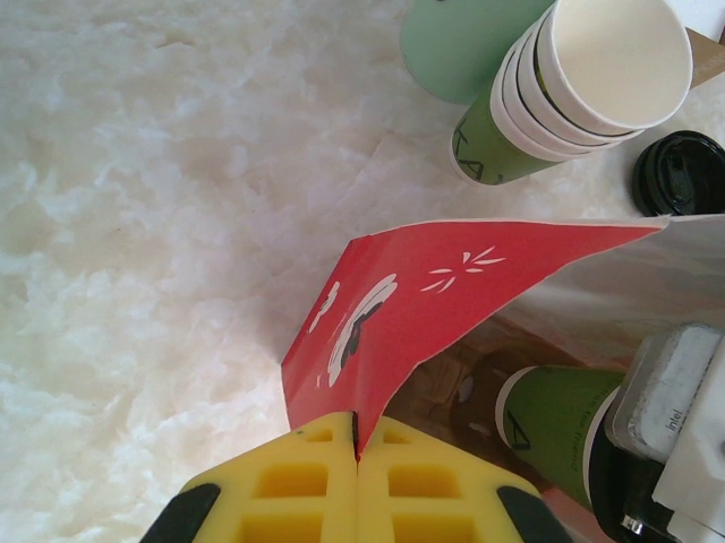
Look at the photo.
Query: Report the depth value at the spot at column 650, row 190.
a) 38 cm
b) 18 cm
c) 8 cm
d) 83 cm
Result: a) 38 cm
Query: Quick one: the spot at column 278, row 19 or the spot at column 496, row 146, which is farther out from the camera?
a) the spot at column 496, row 146
b) the spot at column 278, row 19
Result: b) the spot at column 278, row 19
Query: Is the spot at column 590, row 212 located more distant from the camera compared to the spot at column 189, row 139?
a) No
b) Yes
Result: b) Yes
Query: Which has more distance from the camera: the spot at column 378, row 75 or the spot at column 181, row 500?
a) the spot at column 181, row 500
b) the spot at column 378, row 75
Result: b) the spot at column 378, row 75
